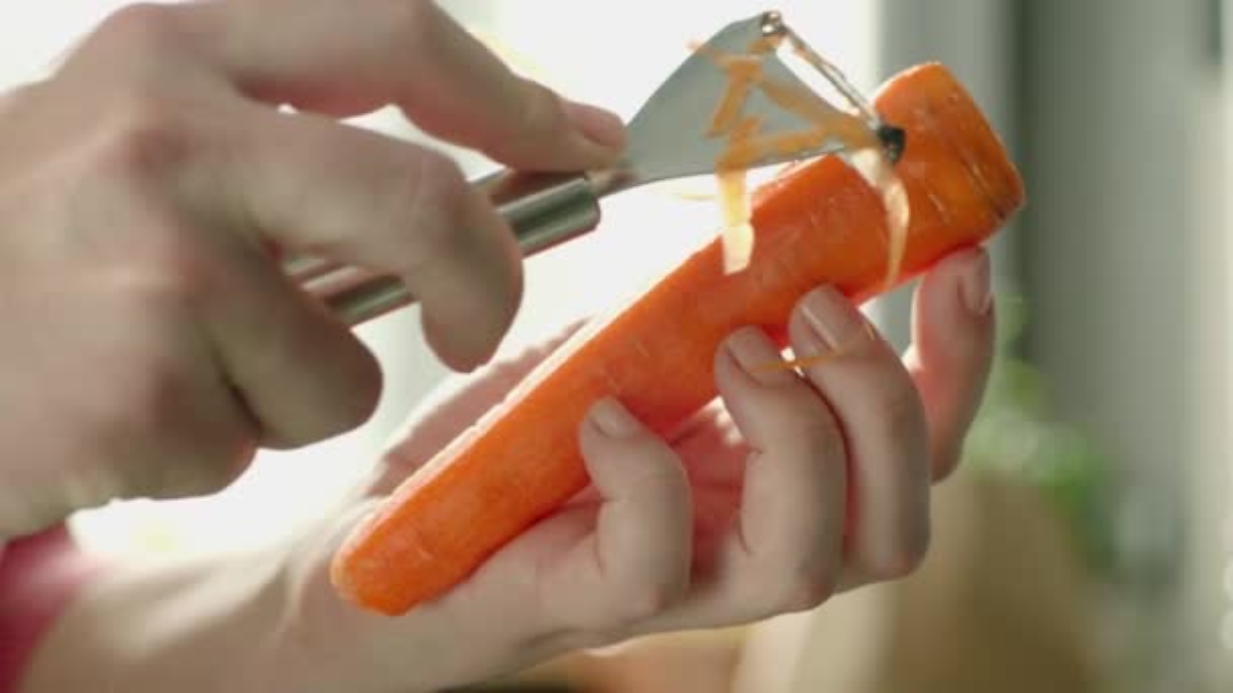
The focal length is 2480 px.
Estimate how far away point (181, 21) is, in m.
0.400
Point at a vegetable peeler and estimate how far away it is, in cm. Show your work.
Position in the image: (643, 159)
Edges: (321, 298), (832, 67)
Apparent size = √((832 − 321)² + (298 − 67)²) = 561 px
Actual size ≈ 10.3 cm
Distance = focal length × actual size / apparent size = 2480 × 10.3 / 561 = 45.5 cm
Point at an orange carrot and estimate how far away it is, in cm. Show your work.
Position in the image: (684, 339)
Edges: (337, 588), (988, 126)
Apparent size = √((988 − 337)² + (588 − 126)²) = 798 px
Actual size ≈ 16.6 cm
Distance = focal length × actual size / apparent size = 2480 × 16.6 / 798 = 51.6 cm
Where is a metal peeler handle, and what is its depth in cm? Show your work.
Position in the image: (524, 215)
Edges: (333, 313), (591, 183)
Apparent size = √((591 − 333)² + (313 − 183)²) = 289 px
Actual size ≈ 5.1 cm
Distance = focal length × actual size / apparent size = 2480 × 5.1 / 289 = 43.8 cm
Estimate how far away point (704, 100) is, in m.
0.468
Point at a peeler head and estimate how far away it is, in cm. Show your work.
Position in the image: (761, 106)
Edges: (629, 130), (850, 86)
Apparent size = √((850 − 629)² + (130 − 86)²) = 225 px
Actual size ≈ 4.3 cm
Distance = focal length × actual size / apparent size = 2480 × 4.3 / 225 = 47.4 cm
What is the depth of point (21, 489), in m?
0.415
